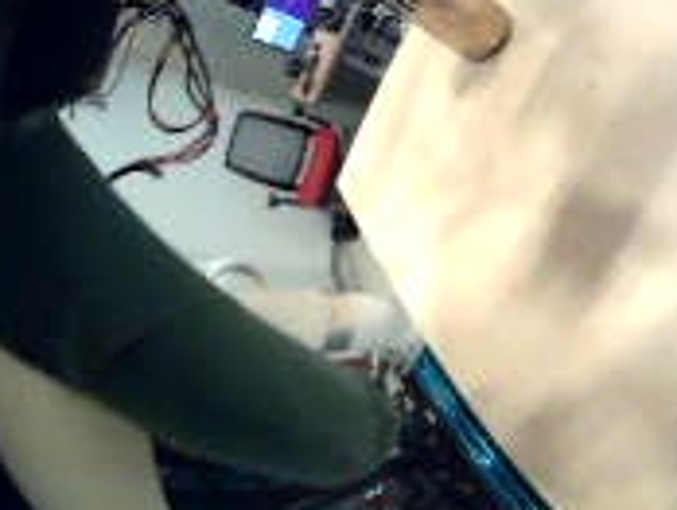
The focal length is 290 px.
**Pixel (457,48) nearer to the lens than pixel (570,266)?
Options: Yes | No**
No

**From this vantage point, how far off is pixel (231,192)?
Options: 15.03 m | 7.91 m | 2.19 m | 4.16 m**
2.19 m

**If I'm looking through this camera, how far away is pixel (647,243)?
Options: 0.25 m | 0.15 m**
0.15 m

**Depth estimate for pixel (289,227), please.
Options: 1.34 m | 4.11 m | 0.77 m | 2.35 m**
2.35 m

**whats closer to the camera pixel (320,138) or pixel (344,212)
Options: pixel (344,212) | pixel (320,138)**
pixel (320,138)

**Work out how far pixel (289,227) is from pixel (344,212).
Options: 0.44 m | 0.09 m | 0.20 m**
0.44 m

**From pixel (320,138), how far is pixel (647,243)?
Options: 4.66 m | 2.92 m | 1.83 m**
1.83 m

